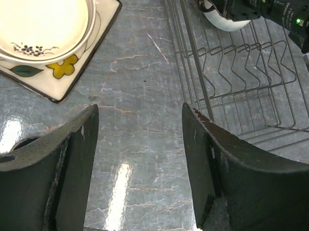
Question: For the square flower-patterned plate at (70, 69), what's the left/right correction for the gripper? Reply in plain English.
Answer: From here, 0.110 metres left.

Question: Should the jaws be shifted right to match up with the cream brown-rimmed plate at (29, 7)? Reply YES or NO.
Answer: NO

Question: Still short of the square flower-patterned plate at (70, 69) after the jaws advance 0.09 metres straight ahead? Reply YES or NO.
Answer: YES

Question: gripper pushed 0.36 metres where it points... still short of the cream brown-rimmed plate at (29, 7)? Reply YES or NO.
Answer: NO

